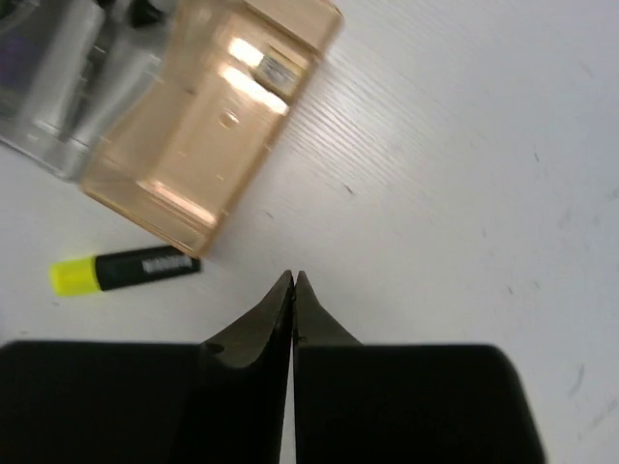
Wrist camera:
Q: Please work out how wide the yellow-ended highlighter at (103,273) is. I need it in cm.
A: About 2.5 centimeters.
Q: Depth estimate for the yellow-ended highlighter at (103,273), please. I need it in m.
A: About 0.269 meters.
